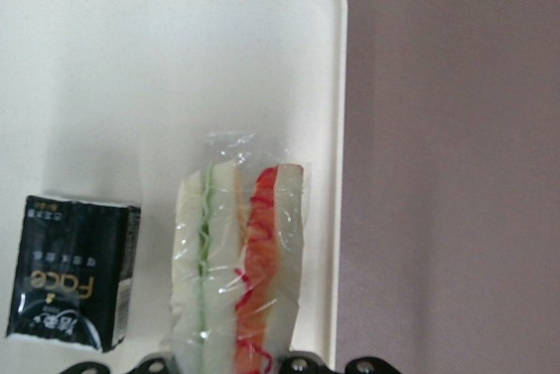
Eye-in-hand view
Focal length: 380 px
> If the camera pans left, will the cream tray at <137, 71> drift toward the middle of the frame?
Yes.
> Which half of the photo, right or left, would you crop off to get rid of the small black carton at <69, 274>?
Left.
